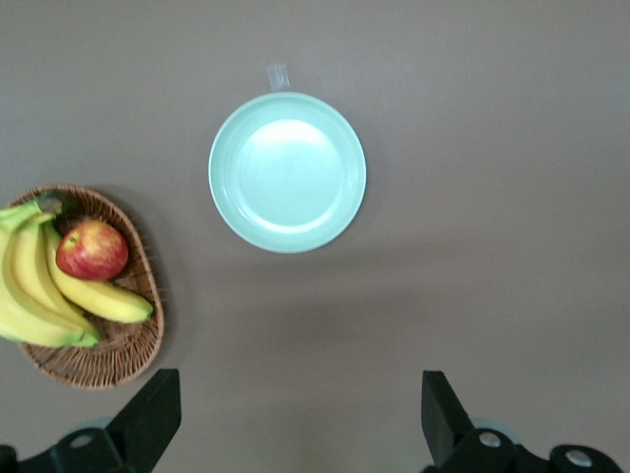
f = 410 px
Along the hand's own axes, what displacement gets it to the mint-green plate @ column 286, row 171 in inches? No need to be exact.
Estimate: 2 inches to the left, 4 inches up and 15 inches forward.
